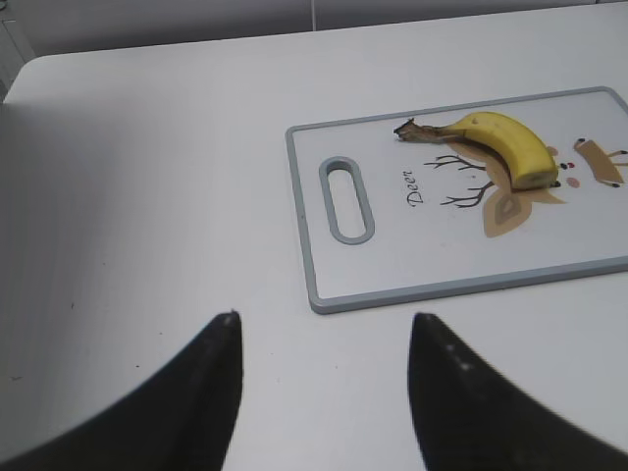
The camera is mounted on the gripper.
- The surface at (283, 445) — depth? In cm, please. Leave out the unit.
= 31.9
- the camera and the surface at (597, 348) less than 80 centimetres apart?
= yes
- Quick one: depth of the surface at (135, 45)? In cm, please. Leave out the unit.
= 69.6
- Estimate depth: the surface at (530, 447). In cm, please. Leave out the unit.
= 6.6
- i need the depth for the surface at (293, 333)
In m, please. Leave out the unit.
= 0.370
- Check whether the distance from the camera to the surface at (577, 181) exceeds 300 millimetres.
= yes
